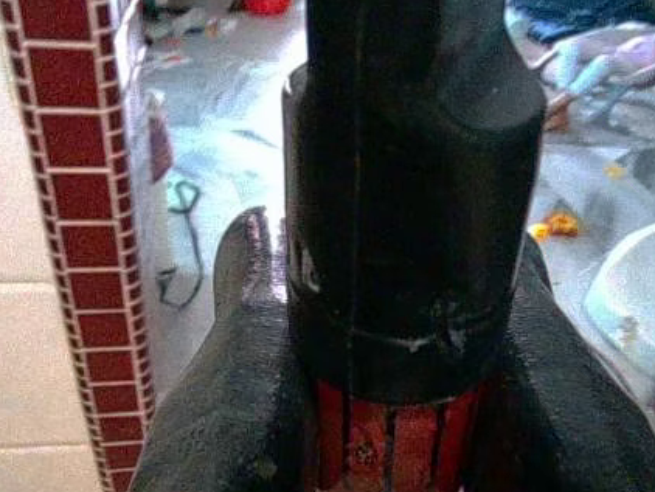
Operator: What is the depth value of the spot at (511, 62)?
Robot: 60 millimetres
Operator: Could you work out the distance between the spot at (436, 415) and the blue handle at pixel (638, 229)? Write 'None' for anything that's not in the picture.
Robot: None
Operator: Please tell me the depth of the red handle as seen from the camera. Write 'None' for anything that's not in the picture.
Robot: 73 millimetres
Operator: The spot at (93, 427) from the spot at (492, 453), distance?
Robot: 673 millimetres
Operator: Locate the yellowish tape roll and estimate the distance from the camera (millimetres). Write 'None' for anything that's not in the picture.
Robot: None
